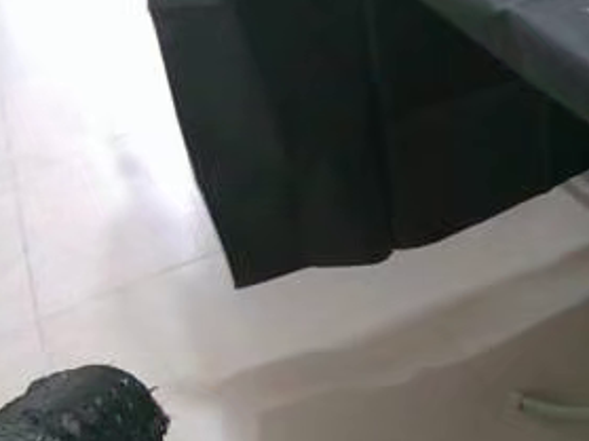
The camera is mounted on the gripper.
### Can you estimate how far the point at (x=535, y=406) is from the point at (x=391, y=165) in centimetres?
Around 32.6 centimetres

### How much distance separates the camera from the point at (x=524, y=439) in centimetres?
Around 91.7 centimetres

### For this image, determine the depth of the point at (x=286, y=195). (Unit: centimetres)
Around 94.1 centimetres

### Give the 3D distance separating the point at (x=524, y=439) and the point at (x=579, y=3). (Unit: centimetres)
Around 72.7 centimetres

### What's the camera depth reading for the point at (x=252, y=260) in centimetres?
Around 99.8 centimetres

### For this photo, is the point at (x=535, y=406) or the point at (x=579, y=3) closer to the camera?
The point at (x=579, y=3)

